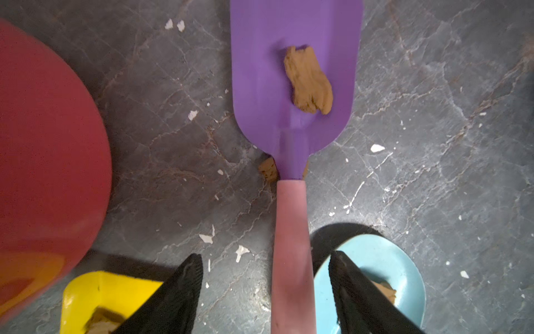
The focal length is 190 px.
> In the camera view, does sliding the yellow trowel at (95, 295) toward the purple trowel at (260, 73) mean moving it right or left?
right
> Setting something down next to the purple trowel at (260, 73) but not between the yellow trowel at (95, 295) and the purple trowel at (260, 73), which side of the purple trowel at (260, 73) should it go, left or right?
right
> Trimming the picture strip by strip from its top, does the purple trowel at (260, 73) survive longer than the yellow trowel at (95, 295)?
no
